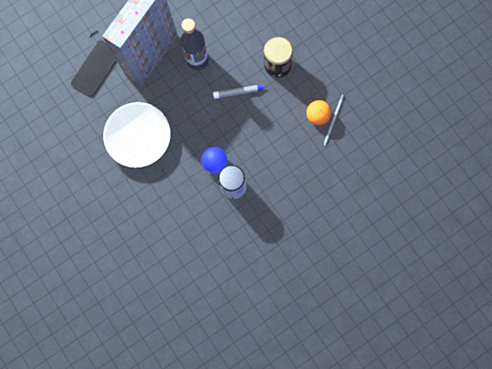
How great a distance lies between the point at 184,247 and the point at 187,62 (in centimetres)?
49.8

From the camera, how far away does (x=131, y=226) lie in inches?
69.75

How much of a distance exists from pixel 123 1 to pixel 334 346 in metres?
1.088

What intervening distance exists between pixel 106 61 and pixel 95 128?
189 mm

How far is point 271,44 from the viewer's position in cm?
173.6

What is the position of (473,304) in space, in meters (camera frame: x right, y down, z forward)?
(0.571, 0.300, 1.710)

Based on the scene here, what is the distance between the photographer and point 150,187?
178.9 centimetres

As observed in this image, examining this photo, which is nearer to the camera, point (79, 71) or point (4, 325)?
point (4, 325)

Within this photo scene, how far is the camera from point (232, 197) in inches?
69.16

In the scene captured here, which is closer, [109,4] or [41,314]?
[41,314]

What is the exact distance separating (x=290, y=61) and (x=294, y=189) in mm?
332

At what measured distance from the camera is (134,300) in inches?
68.36

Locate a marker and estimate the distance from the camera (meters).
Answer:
(237, 91), 1.812 meters

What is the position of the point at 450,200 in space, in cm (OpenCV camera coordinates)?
(53.0, 4.1, 176.0)

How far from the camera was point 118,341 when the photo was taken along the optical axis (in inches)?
67.64

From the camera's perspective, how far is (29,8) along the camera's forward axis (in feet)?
6.210

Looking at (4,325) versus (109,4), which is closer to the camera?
(4,325)

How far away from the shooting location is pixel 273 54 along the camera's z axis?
1732 mm
